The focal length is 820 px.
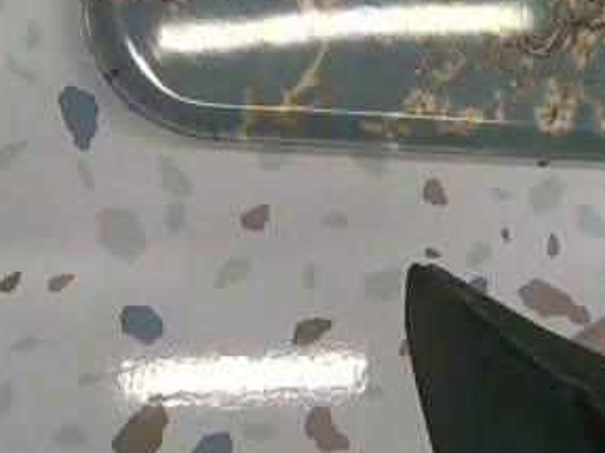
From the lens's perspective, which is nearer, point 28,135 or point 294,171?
point 28,135

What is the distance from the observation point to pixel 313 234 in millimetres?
293

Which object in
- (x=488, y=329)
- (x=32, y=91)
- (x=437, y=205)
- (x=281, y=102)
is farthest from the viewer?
(x=437, y=205)

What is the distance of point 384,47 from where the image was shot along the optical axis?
28.9 centimetres

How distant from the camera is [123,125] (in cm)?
27.1

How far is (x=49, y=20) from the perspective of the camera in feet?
0.855

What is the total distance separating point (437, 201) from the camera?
0.305 metres

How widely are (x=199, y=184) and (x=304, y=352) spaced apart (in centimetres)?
7.0

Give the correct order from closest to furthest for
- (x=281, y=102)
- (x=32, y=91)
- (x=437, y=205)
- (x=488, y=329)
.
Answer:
(x=488, y=329)
(x=32, y=91)
(x=281, y=102)
(x=437, y=205)

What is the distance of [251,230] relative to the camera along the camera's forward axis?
0.287 meters

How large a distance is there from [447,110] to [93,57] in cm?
12.7

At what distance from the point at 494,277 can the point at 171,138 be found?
0.129 metres

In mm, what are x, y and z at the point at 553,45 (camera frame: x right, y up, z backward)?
(91, 67, -307)

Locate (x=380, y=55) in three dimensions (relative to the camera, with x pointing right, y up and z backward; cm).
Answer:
(2.7, 6.0, -28.9)

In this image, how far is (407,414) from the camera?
309 millimetres

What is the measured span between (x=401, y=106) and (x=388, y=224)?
42 mm

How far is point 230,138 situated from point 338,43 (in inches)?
2.13

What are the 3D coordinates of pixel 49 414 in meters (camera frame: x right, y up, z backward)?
(-0.085, -0.062, -0.273)

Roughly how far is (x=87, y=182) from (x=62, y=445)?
0.088 m

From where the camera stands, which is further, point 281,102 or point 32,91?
point 281,102

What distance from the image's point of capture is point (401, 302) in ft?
1.000

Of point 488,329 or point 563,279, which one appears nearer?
point 488,329

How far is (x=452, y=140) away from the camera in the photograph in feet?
0.975
